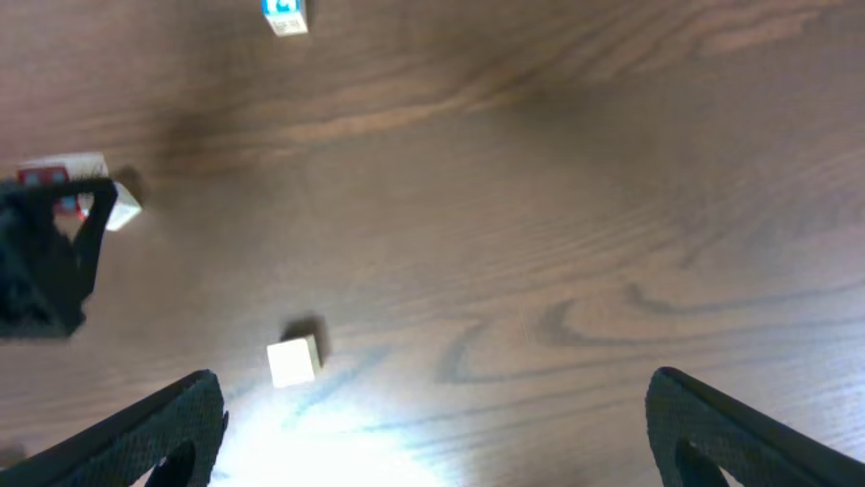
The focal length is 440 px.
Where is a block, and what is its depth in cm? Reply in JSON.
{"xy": [292, 356], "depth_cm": 33.2}
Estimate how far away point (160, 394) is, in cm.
8.0
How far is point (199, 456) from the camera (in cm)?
8.8
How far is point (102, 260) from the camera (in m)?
0.36
